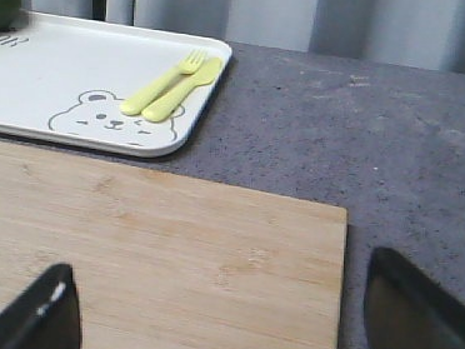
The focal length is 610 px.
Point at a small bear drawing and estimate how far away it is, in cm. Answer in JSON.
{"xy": [95, 116], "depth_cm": 55.8}
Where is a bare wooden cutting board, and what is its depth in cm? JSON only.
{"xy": [209, 282], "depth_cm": 36.1}
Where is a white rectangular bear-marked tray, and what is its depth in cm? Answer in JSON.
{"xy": [50, 79], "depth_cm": 61.9}
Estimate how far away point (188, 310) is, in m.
0.341
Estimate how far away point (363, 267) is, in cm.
40.6
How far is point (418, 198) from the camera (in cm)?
48.6
